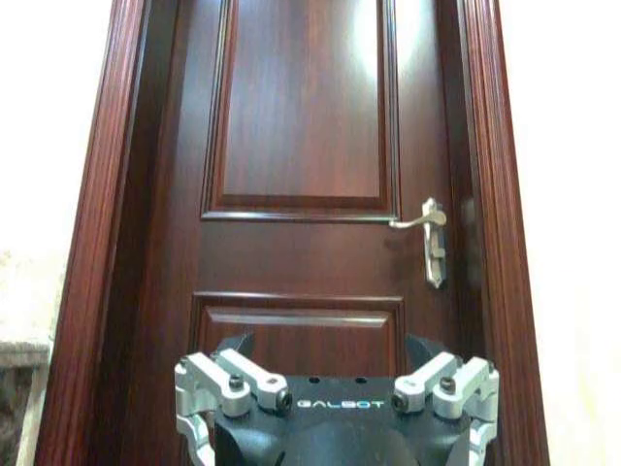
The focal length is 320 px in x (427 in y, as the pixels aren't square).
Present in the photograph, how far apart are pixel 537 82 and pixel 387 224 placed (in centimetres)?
37.4

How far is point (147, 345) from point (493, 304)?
681 millimetres

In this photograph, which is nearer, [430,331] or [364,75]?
[430,331]

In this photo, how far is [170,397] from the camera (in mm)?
634

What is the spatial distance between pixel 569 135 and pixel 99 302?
36.57 inches

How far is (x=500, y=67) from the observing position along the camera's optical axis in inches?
25.00

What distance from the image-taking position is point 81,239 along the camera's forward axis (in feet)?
1.908

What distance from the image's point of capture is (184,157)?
2.407 ft

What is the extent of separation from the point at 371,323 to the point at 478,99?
1.341 ft

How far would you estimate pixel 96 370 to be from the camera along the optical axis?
1.804 feet

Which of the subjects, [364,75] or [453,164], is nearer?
[453,164]

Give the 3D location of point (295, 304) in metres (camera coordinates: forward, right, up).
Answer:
(0.667, -0.042, -0.108)

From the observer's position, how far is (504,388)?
0.522 m

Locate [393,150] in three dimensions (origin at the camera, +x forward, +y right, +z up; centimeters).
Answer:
(73.5, 18.4, 15.1)

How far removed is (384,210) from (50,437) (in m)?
0.691

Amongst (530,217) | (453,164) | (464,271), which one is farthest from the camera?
(453,164)

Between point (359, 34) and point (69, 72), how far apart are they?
2.310 ft

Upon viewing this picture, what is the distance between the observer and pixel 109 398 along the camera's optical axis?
1.890ft

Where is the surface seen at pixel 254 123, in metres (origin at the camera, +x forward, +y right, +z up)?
(0.751, -0.145, 0.203)

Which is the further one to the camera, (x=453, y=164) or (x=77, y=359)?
(x=453, y=164)

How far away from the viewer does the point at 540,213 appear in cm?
59.2

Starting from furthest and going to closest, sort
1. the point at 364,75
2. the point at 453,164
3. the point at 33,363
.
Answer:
1. the point at 364,75
2. the point at 453,164
3. the point at 33,363

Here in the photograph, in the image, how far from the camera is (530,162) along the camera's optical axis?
0.612 metres
